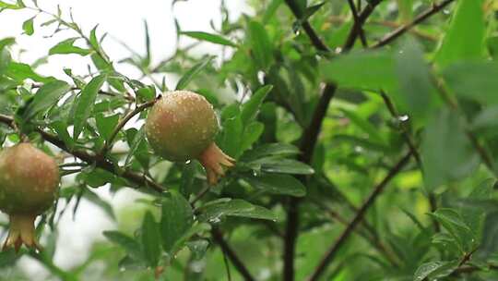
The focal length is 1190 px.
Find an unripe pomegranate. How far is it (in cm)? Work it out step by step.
Pixel: (186, 131)
Edges: (158, 101), (224, 172)
Size in pixels = sqrt((224 - 158)^2 + (172 - 101)^2) = 97 px
Real size ≈ 6.4 cm
Distance from the camera = focal length * real size / size in pixels = 1190 * 6.4 / 97 = 78.5 cm
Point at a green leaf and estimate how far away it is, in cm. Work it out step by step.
Pixel: (414, 82)
Edges: (409, 40), (419, 121)
Size in pixels = sqrt((419 - 409)^2 + (121 - 40)^2) = 82 px
Real size ≈ 4.0 cm
Distance from the camera = focal length * real size / size in pixels = 1190 * 4.0 / 82 = 58.0 cm
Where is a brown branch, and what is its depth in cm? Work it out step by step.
Pixel: (414, 153)
Edges: (383, 91), (440, 227)
Size in pixels = sqrt((440 - 383)^2 + (227 - 91)^2) = 147 px
Real size ≈ 12.7 cm
Distance from the camera = focal length * real size / size in pixels = 1190 * 12.7 / 147 = 102.8 cm
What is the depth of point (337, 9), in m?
1.25
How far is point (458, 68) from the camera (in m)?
0.58
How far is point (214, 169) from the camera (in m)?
0.82
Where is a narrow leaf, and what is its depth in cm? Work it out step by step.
Pixel: (87, 103)
Edges: (73, 137), (99, 75)
Size in pixels = sqrt((99 - 73)^2 + (137 - 75)^2) = 67 px
Real size ≈ 4.5 cm
Distance from the camera = focal length * real size / size in pixels = 1190 * 4.5 / 67 = 79.9 cm
